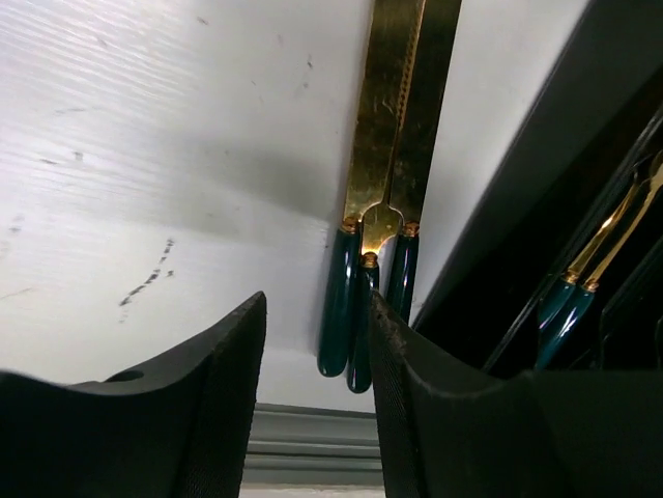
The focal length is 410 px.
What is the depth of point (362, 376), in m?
0.207
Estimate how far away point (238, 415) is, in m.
0.100
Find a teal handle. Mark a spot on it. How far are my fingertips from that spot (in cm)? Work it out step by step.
Where the fingertips would meet: pixel (314, 298), depth: about 14.9 cm
Teal handle: pixel (339, 298), depth: about 18.1 cm
Forward = object depth - fingertip depth = 18.1 - 14.9 = 3.2 cm
Right of the fingertips: about 1.0 cm
Down from the fingertips: about 0.3 cm
Total distance = sqrt(forward^2 + right^2 + down^2) = sqrt(3.2^2 + 1.0^2 + 0.3^2) = 3.4 cm
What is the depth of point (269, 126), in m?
0.145
